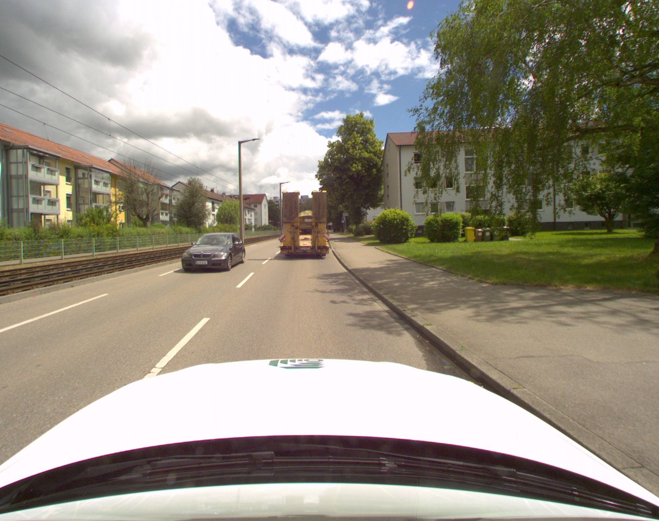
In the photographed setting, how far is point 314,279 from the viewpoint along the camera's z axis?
33.5 feet

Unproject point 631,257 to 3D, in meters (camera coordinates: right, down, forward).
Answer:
(8.95, -0.14, 11.20)

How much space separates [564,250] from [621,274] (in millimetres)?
6036

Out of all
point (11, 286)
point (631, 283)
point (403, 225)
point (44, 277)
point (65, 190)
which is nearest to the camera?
point (631, 283)

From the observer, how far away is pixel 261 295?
25.4ft

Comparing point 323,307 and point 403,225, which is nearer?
point 323,307

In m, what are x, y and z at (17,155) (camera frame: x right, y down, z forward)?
(-24.51, -8.03, 23.06)

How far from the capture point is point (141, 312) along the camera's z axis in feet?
19.4

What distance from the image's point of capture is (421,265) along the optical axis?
1231 cm

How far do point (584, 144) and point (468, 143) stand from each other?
3813 millimetres

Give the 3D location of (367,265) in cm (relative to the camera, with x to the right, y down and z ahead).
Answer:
(133, 15, 1275)

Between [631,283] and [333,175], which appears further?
[333,175]

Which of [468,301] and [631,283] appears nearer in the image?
[468,301]

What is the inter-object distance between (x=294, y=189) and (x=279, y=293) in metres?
9.58

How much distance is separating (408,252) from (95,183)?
33.2m

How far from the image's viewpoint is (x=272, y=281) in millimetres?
9674

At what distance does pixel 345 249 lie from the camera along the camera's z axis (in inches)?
864

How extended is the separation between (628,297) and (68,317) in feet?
32.9

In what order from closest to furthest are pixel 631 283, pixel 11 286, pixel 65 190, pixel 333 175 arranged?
pixel 631 283 < pixel 11 286 < pixel 65 190 < pixel 333 175

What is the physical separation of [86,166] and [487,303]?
38.0 meters

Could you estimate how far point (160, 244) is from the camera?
28.1 meters

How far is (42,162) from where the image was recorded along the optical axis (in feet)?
87.6

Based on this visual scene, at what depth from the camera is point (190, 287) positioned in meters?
8.47
